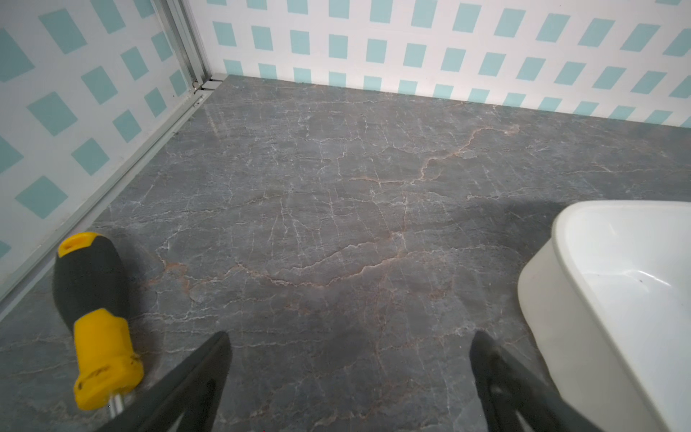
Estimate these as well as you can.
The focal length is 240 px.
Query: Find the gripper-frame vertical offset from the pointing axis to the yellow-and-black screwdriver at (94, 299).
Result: Down by 2.1 cm
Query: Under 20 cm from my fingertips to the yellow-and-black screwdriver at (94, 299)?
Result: Yep
